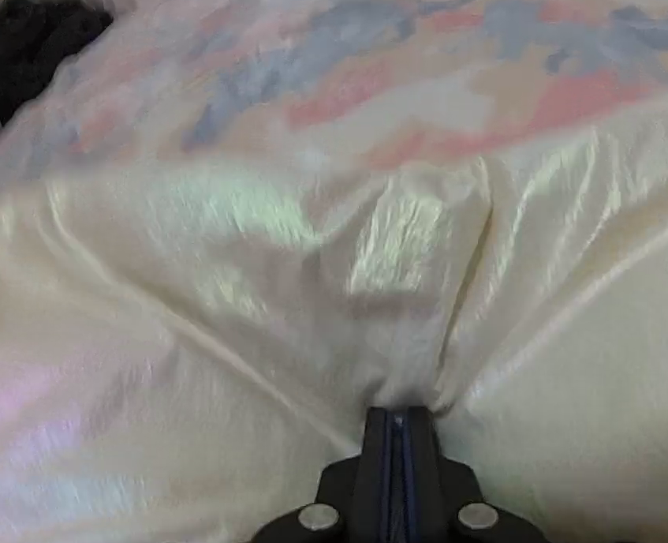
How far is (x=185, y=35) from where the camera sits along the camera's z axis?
586 mm

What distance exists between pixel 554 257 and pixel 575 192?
0.03 metres

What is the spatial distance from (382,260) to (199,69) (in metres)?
0.37

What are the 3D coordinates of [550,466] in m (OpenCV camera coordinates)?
(0.057, 0.053, 0.113)

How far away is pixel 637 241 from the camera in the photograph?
0.15 meters

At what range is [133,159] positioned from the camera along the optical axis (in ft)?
1.18

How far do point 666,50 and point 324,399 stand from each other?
0.27 m

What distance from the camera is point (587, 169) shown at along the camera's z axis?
0.538 feet

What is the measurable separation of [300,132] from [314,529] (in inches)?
9.74

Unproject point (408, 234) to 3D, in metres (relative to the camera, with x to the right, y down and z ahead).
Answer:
(0.026, -0.013, 0.171)

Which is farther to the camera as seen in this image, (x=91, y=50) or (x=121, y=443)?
(x=91, y=50)

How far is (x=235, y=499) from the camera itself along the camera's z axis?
0.467 ft

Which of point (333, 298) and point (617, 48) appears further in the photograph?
point (617, 48)

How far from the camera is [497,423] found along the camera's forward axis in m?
0.13

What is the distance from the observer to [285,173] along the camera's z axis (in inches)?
9.42

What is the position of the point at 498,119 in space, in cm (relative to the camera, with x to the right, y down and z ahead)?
(8.1, -7.7, 22.6)

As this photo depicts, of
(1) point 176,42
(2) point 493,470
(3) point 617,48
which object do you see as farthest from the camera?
(1) point 176,42

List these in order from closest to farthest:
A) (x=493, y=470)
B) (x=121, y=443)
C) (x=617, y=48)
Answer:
(x=493, y=470) < (x=121, y=443) < (x=617, y=48)

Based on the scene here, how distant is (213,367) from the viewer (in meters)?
0.18

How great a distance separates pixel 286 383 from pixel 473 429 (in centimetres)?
6.7

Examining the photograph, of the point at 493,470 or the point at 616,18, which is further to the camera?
the point at 616,18

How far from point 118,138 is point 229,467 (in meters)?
0.38

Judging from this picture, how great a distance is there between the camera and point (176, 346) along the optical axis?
0.19 meters
